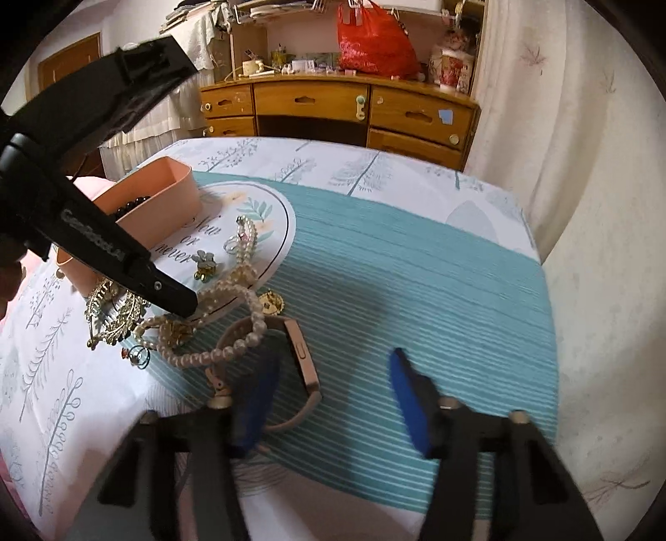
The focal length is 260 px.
Comparing the surface at (x=303, y=119) and the pearls at (x=217, y=300), the smaller distance from the camera belongs to the pearls at (x=217, y=300).
Subtracting the depth of the surface at (x=417, y=435) from that of the surface at (x=501, y=256) gives 5.0 inches.
Comparing the surface at (x=201, y=165) with the wooden dresser at (x=333, y=108), the object at greater depth is the wooden dresser at (x=333, y=108).
In this image, the depth of the surface at (x=370, y=453) is roughly 4.3 inches.
